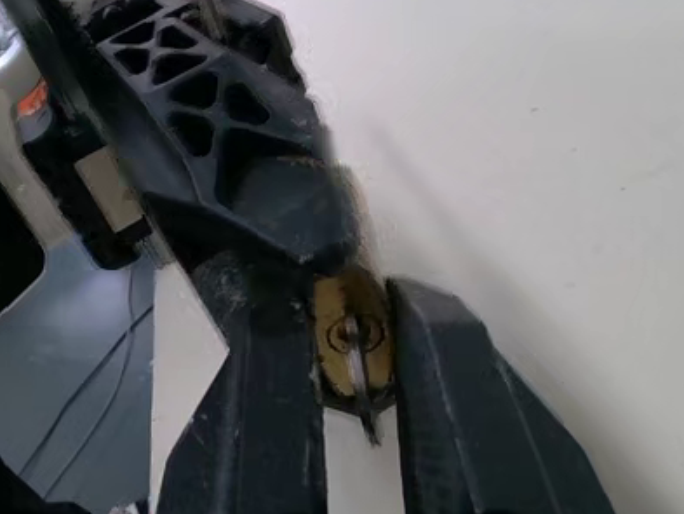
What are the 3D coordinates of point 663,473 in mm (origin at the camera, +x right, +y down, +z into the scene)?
(80, 54, 180)

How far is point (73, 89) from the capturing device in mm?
124

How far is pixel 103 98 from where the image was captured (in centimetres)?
12.0

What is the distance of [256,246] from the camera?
8.9 cm

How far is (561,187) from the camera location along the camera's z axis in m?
0.263

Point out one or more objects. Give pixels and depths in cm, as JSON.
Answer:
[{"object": "thin silvery key", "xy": [364, 401], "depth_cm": 9.0}]

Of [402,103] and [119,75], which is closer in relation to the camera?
[119,75]

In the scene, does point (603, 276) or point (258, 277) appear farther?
point (603, 276)

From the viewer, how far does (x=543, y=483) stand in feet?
0.211

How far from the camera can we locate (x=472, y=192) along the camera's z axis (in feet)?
0.935

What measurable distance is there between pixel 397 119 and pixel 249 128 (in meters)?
0.263

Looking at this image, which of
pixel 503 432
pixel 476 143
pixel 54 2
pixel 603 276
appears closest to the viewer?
pixel 503 432

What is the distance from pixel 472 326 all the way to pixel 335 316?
0.062ft

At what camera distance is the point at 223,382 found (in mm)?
71

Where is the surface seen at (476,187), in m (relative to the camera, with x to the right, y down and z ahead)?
(0.054, -0.029, 0.286)

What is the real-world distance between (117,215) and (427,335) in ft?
0.311

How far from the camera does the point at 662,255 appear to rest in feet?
0.732

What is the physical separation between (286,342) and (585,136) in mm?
231
